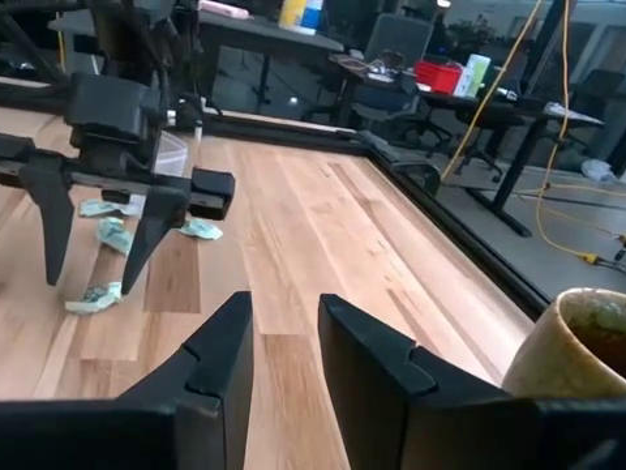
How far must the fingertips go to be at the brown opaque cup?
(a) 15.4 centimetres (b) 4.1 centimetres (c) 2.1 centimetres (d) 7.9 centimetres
a
